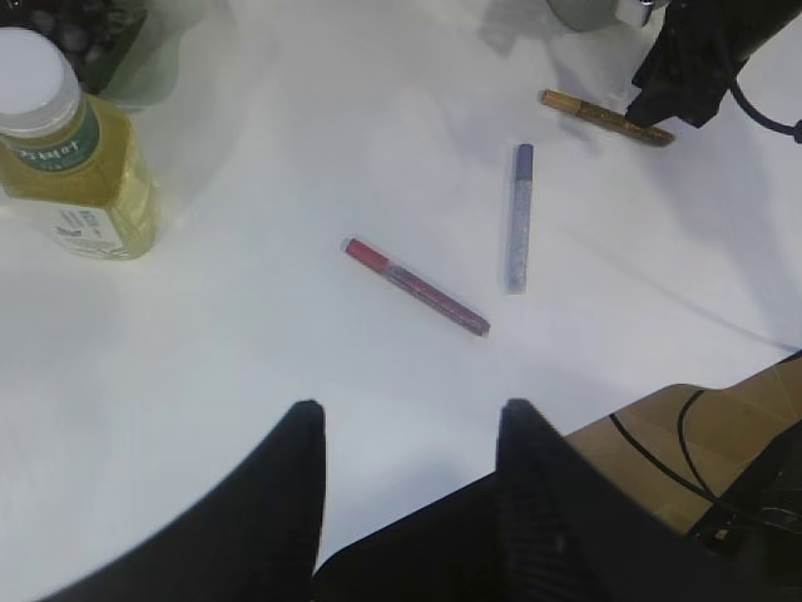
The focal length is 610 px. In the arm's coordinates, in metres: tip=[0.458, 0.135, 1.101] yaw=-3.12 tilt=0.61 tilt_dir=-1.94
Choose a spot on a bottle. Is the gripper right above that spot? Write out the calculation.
Bottle: at (70, 159)
Where the gripper would land: (285, 409)
Error right in the image: about -0.116 m
Error up in the image: about 0.117 m
Image right, in the arm's axes = (cos(yaw), sin(yaw)) = (cos(-3.12), sin(-3.12)) = (-1.000, -0.022)
Image up, in the arm's axes = (-sin(yaw), cos(yaw)) = (0.022, -1.000)
Move = error right * image right + error up * image up = -0.116 * (-1.000, -0.022) + 0.117 * (0.022, -1.000) = (0.119, -0.114) m
Goal = tip + move = (0.458, 0.135) + (0.119, -0.114) = (0.577, 0.021) m
Length of the move = sqrt(0.119^2 + (-0.114)^2) = 0.165 m
Lined up (within 0.02 m)? 0.165 >= 0.02, so no
